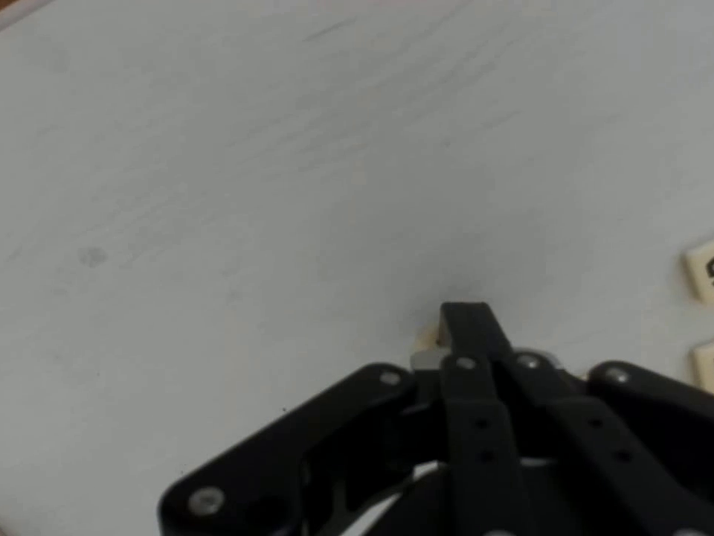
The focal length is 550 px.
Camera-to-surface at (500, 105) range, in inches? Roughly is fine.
about 6 in
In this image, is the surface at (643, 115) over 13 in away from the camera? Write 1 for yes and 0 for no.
0
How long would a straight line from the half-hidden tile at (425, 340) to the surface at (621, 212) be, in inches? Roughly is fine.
about 3 in
